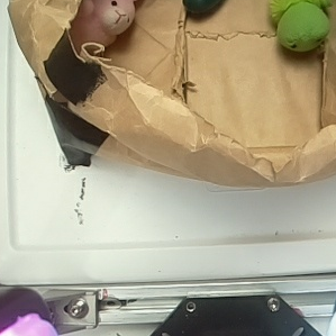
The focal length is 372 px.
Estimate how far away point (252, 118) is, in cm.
28.9
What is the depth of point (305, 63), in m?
0.292
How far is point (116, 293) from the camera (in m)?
0.297
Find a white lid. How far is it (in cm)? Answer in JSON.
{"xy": [234, 230], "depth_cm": 29.5}
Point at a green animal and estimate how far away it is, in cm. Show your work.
Position in the image: (300, 8)
Opposite edges: (270, 9), (328, 9)
Size in the image = 328 - 270 = 58 px
True size ≈ 4.3 cm
Distance = focal length * true size / size in the image = 372 * 4.3 / 58 = 27.6 cm
